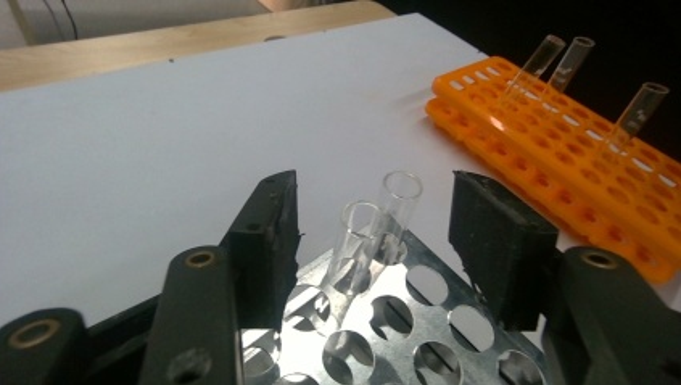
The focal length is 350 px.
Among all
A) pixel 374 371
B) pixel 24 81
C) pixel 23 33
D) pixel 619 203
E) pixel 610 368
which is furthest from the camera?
pixel 23 33

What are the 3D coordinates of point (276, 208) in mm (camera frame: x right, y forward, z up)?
(-16, 84, -4)

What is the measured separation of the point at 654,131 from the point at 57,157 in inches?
40.45

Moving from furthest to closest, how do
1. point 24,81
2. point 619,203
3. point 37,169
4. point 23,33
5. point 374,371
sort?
point 23,33 → point 24,81 → point 619,203 → point 37,169 → point 374,371

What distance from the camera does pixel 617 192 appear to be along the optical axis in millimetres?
269

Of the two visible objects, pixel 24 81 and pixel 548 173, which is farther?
pixel 24 81

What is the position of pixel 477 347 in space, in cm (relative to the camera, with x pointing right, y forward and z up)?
(5.3, 13.6, -6.0)

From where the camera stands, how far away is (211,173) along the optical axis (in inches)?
10.30

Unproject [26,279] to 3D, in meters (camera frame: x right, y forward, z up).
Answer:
(-0.170, 0.187, -0.047)

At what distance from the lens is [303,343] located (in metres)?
0.123

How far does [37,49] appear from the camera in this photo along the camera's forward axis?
1.137 feet

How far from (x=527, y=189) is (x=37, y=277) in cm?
34.7

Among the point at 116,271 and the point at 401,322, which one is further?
the point at 116,271

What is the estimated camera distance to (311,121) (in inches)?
12.85

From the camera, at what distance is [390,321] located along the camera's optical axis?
136 mm

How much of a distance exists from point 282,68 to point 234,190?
18.0 centimetres

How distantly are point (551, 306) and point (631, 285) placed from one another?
1.5 cm

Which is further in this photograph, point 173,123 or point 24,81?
point 24,81

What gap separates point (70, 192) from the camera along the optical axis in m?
0.226

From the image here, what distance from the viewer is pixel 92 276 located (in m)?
0.195

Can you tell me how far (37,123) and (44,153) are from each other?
0.036 m

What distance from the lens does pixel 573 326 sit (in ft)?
0.214

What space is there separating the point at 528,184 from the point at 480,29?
3.045 ft
